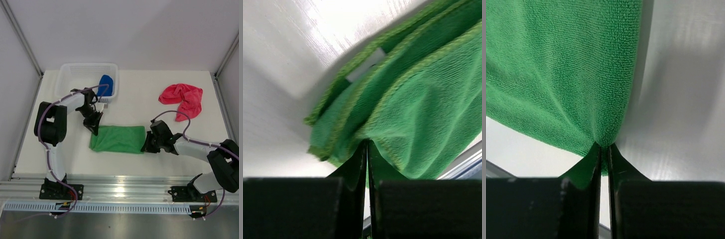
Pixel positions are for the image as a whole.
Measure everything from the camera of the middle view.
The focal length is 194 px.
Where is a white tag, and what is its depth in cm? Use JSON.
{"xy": [365, 64], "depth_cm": 11.4}
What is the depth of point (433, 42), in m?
0.116
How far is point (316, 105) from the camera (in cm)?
11.6
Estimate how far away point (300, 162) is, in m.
0.145
